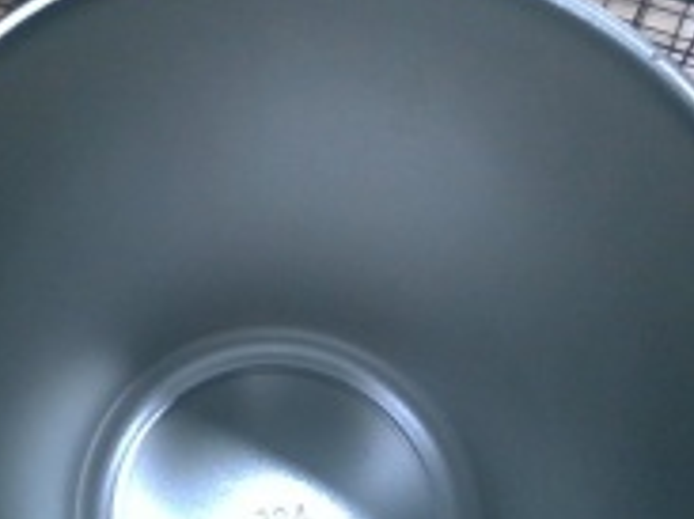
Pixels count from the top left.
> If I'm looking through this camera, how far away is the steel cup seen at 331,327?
around 121 millimeters
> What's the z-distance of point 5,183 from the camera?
around 82 millimeters
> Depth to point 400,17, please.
around 92 millimeters
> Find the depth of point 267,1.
around 90 millimeters
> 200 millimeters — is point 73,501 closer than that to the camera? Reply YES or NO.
YES
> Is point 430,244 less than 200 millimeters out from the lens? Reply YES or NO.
YES
